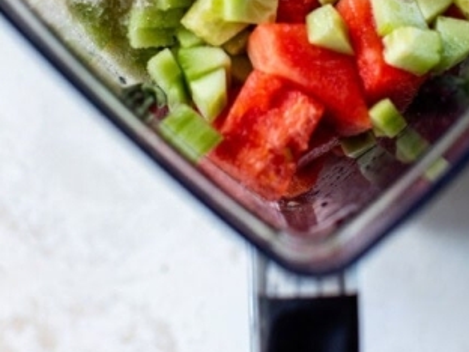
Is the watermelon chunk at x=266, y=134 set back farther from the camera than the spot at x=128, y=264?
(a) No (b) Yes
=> (a) No
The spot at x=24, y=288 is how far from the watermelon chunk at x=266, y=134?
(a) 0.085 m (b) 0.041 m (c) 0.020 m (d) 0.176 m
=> (d) 0.176 m
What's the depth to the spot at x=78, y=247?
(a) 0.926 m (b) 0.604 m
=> (b) 0.604 m
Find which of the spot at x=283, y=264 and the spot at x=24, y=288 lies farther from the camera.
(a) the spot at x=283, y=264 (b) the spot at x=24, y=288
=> (b) the spot at x=24, y=288
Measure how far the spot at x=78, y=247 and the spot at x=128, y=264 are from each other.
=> 0.020 m
